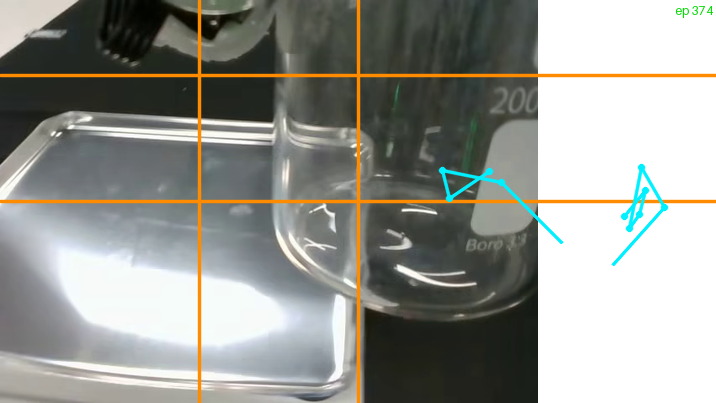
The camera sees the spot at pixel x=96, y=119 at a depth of 42cm.
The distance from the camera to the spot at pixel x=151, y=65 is 52cm.
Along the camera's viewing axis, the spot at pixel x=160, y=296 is 28cm out.
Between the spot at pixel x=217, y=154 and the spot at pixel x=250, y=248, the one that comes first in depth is the spot at pixel x=250, y=248.
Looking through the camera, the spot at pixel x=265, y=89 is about 47cm away.
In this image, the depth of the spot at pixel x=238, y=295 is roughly 28cm.
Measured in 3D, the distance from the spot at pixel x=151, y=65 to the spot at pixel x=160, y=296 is 31cm.
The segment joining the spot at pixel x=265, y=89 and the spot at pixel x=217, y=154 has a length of 12cm.
